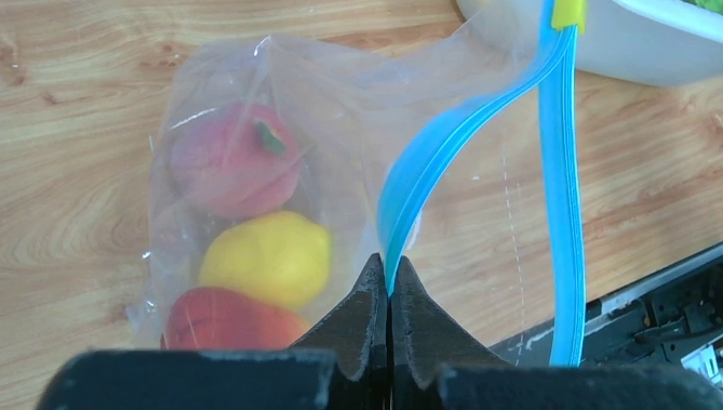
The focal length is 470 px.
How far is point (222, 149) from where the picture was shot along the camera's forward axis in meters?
0.315

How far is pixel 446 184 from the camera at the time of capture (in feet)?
1.243

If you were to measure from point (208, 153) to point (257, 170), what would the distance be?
3.5 cm

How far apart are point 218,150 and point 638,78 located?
1.219 ft

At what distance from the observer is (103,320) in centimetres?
30.0

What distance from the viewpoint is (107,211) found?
307 millimetres

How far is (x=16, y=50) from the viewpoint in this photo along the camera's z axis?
30.1 cm

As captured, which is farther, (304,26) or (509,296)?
(509,296)

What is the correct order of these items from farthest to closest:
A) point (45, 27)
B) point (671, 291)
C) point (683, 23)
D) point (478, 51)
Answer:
point (671, 291) → point (478, 51) → point (45, 27) → point (683, 23)

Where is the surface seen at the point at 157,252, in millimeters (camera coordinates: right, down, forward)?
(-132, 31, 311)

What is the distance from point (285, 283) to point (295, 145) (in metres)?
0.104

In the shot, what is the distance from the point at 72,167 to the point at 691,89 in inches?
22.59

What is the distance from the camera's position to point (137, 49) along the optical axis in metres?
0.322

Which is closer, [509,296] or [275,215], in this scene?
[275,215]

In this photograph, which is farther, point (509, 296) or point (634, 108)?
point (634, 108)

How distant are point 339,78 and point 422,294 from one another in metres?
0.273

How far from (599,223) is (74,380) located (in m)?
0.457

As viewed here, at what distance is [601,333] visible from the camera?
1.349 feet

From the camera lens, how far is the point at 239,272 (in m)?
0.273

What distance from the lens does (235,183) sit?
0.307 meters

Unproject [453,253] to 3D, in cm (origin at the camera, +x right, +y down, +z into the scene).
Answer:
(7.5, 3.9, 37.4)

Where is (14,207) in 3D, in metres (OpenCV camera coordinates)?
(-0.208, 0.001, 0.293)

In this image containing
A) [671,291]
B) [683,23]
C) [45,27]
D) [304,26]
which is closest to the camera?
[683,23]
